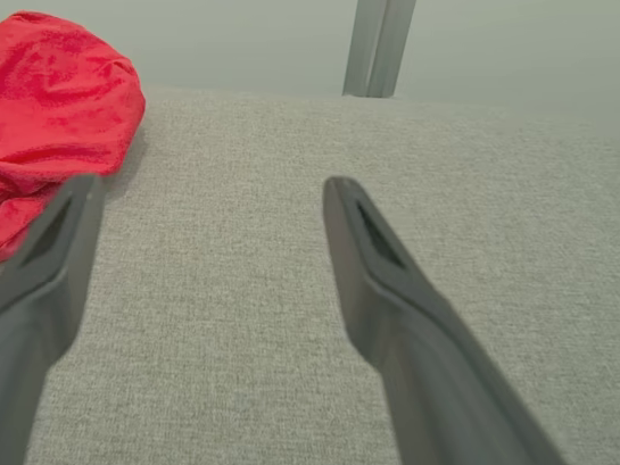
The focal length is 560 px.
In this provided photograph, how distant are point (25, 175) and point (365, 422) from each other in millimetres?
198

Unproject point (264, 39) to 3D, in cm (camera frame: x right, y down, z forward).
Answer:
(-6.0, -26.9, 75.6)

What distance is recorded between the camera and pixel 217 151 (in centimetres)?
37.3

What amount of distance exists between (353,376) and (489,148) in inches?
9.59

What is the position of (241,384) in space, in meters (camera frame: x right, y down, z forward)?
(-0.028, 0.062, 0.236)

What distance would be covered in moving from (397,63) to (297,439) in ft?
2.230

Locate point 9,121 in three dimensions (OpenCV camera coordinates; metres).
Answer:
(-0.185, -0.068, 0.314)

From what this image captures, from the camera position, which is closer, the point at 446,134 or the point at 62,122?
the point at 62,122

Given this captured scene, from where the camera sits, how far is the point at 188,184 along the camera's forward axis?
0.336 m

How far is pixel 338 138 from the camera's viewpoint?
0.413m

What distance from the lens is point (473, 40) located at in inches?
31.63

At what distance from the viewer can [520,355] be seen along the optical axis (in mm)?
272

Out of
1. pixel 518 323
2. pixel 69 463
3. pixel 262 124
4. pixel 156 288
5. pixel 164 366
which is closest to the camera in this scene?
pixel 69 463

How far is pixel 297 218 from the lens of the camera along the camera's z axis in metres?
0.322

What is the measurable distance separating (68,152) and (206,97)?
0.582ft

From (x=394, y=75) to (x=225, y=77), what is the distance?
24.2 centimetres

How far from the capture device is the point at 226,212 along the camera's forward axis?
318 mm

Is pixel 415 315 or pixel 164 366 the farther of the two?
pixel 164 366

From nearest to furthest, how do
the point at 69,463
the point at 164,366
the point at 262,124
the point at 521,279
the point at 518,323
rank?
the point at 69,463 < the point at 164,366 < the point at 518,323 < the point at 521,279 < the point at 262,124

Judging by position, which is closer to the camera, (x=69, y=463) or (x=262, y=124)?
(x=69, y=463)

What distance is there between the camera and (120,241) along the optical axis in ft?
0.942

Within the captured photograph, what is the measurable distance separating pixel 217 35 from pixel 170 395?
619 mm

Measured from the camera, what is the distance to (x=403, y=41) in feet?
2.590
